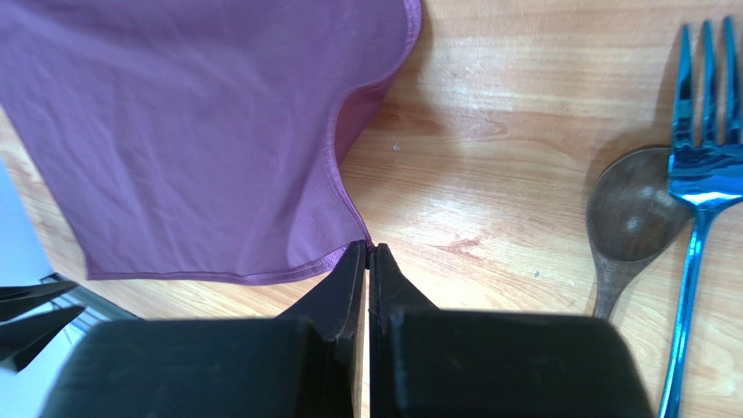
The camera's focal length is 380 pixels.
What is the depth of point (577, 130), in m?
0.146
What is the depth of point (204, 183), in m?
0.286
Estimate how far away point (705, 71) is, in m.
0.117
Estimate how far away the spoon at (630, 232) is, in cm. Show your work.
True span ≈ 3.3 cm
Edges: (589, 198), (658, 255)
Span in the image = √((658 − 589)² + (255 − 198)²) = 89 px
Distance = focal length × true span ÷ span in the image = 380 × 3.3 ÷ 89 = 14.1 cm
